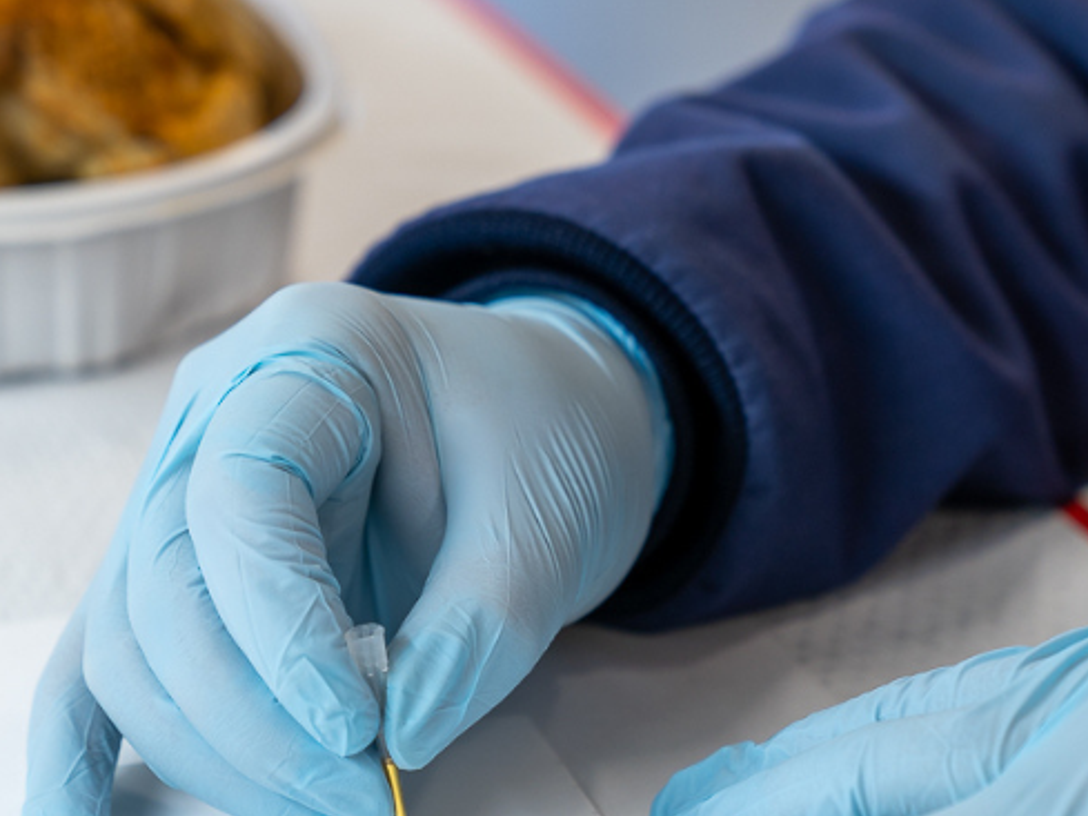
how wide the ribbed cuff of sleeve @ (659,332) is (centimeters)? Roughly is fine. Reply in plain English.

The ribbed cuff of sleeve @ (659,332): about 8 centimeters.

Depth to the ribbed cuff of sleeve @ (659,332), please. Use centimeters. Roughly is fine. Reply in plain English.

I'd estimate 43 centimeters.

